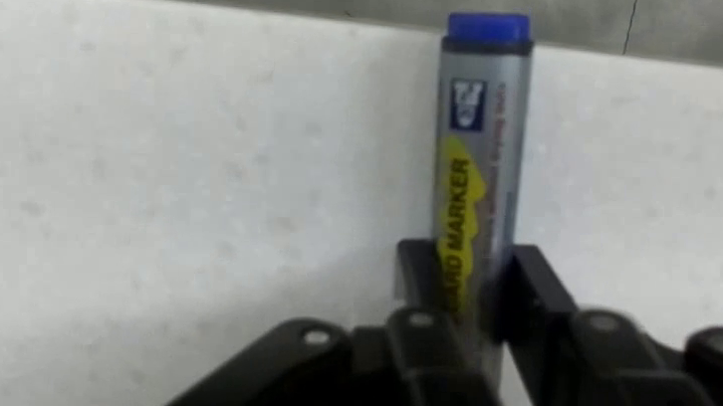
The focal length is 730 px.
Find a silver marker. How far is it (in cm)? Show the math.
Location: (486, 150)
Edges: (435, 193), (516, 200)
Size in pixels = √((516 − 435)² + (200 − 193)²) = 81 px
Actual size ≈ 1.7 cm
Depth = focal length × actual size / size in pixels = 730 × 1.7 / 81 = 15.3 cm
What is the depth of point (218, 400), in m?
0.10
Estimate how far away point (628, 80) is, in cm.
16.5
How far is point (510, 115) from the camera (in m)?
0.15
